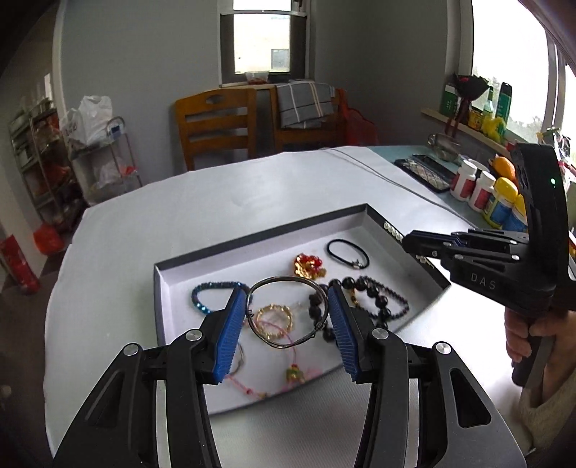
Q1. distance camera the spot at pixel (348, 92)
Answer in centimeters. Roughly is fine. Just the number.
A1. 115

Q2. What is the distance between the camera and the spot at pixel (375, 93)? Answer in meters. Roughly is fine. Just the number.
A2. 1.01

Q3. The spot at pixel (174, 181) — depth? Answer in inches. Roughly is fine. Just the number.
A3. 17

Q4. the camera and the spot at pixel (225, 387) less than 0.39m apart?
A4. Yes.

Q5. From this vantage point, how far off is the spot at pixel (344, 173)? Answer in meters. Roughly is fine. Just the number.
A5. 0.46

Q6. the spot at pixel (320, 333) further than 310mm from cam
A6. No.

